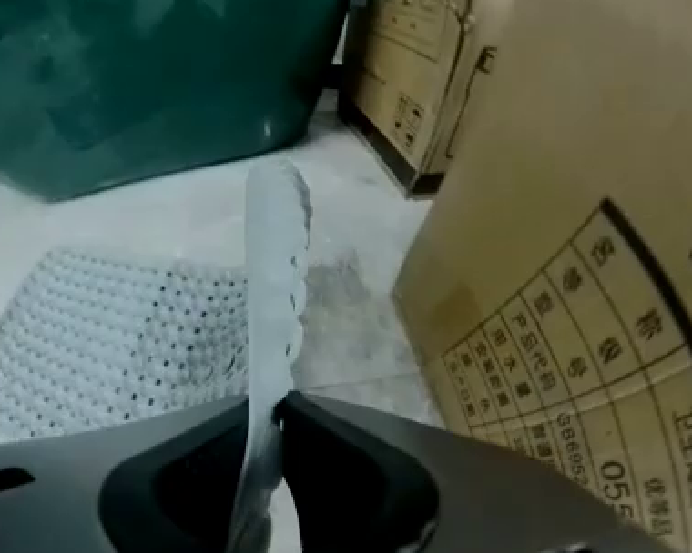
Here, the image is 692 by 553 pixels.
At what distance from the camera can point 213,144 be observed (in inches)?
19.31

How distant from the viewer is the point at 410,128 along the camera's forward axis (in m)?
0.495

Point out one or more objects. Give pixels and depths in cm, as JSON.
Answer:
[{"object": "mat", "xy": [106, 328], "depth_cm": 30.2}]

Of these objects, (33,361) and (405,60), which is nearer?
(33,361)

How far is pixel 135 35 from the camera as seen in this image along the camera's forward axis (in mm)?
242

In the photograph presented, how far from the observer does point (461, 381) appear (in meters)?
0.289

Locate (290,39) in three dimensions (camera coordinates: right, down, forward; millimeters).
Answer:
(-77, -416, 380)

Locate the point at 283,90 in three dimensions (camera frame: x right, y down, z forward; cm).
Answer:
(-10.9, -36.7, 46.2)

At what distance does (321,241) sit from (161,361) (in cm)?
31.2

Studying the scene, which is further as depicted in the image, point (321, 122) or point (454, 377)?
point (321, 122)

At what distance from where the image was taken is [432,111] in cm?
42.7

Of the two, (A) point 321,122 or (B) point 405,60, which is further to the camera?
(A) point 321,122

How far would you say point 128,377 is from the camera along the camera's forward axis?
0.280 metres

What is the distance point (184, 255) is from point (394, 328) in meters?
0.349

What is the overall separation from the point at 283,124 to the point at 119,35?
36.1 cm

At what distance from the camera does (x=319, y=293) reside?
404 millimetres

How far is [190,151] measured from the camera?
0.477 metres

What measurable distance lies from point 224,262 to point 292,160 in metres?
0.313
